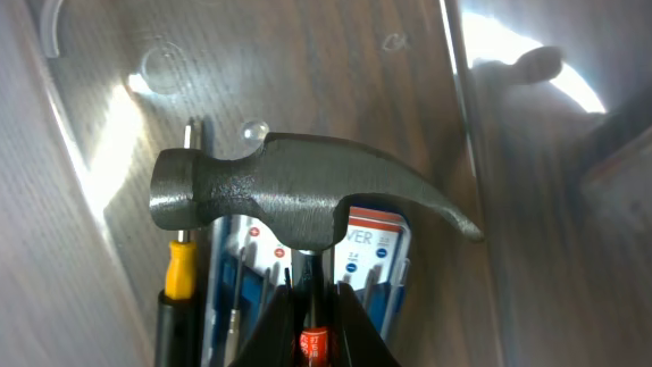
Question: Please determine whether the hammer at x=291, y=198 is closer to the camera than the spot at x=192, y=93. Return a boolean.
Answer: true

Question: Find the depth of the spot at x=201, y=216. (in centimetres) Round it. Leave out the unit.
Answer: 8

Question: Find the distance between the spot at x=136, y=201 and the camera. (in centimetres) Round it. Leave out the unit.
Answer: 16

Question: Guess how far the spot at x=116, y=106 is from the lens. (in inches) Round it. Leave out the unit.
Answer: 6

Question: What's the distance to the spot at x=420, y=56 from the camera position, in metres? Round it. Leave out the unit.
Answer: 0.14

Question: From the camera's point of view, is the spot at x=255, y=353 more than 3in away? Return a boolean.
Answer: false

